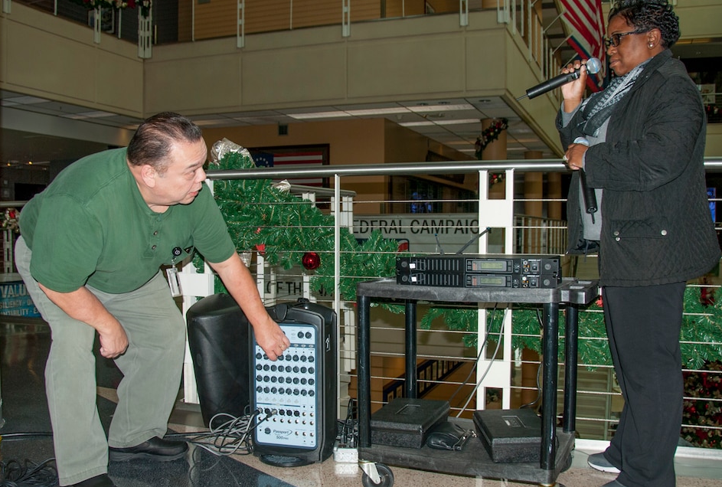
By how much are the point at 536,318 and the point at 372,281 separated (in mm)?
819

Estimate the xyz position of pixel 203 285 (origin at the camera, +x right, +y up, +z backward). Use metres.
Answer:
(-0.74, -0.19, -2.94)

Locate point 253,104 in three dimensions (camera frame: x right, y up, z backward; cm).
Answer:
(-168, 216, -979)

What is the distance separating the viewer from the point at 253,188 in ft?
9.95

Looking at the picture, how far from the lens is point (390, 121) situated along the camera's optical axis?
11.1 meters

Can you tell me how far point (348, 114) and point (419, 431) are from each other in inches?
351

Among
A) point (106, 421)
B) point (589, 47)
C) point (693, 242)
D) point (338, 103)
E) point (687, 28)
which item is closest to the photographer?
point (693, 242)

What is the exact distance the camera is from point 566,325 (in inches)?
79.5

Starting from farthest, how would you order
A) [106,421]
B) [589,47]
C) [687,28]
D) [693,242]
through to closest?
1. [687,28]
2. [589,47]
3. [106,421]
4. [693,242]

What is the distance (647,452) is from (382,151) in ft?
30.6

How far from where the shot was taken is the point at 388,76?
8983mm

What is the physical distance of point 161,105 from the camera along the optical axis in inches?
400

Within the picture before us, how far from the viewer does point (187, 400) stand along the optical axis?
298 centimetres

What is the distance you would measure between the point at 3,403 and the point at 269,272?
166 cm

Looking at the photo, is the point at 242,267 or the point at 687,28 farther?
the point at 687,28

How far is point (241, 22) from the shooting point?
9732 millimetres

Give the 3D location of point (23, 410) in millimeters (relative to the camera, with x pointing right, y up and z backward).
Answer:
(-1560, -773, -2909)

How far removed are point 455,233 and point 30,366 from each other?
4794 mm

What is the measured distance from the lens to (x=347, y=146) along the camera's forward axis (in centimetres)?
1112

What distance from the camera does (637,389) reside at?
1834mm

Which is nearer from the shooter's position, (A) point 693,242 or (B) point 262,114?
(A) point 693,242

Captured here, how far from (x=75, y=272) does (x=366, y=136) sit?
9.41m

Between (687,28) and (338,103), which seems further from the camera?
(687,28)
